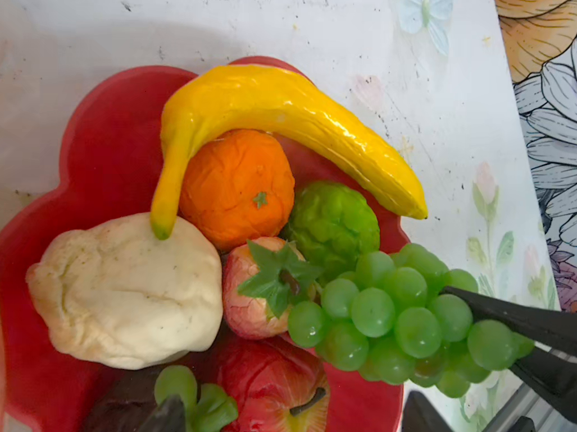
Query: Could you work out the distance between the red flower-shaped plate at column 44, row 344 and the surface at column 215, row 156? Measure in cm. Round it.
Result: Around 10 centimeters.
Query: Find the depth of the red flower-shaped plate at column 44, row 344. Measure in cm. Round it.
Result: Around 16 centimeters.
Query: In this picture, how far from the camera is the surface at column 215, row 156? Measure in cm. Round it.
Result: Around 19 centimeters.
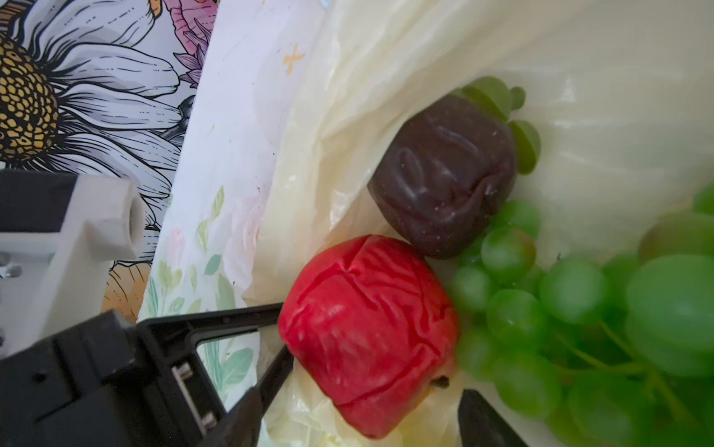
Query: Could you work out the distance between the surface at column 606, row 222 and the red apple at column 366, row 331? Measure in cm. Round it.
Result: Around 10 centimeters.
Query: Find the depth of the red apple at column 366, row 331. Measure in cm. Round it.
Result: Around 9 centimeters.
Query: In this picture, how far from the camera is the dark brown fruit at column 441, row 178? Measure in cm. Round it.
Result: Around 10 centimeters.
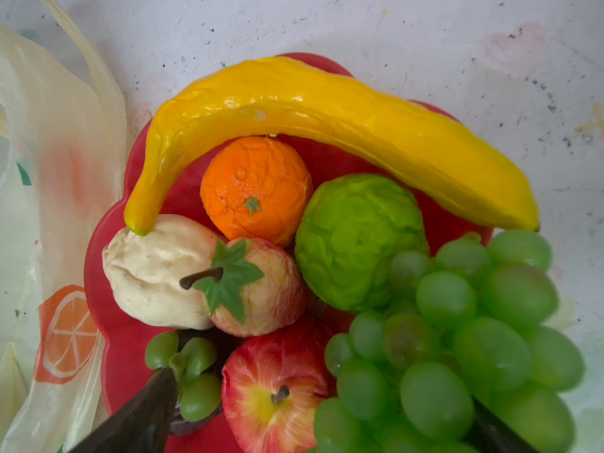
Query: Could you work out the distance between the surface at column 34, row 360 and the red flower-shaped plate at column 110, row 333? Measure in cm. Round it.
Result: Around 16 centimeters.
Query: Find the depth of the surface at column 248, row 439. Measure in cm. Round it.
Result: Around 12 centimeters.
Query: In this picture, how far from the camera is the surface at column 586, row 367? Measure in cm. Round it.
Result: Around 15 centimeters.
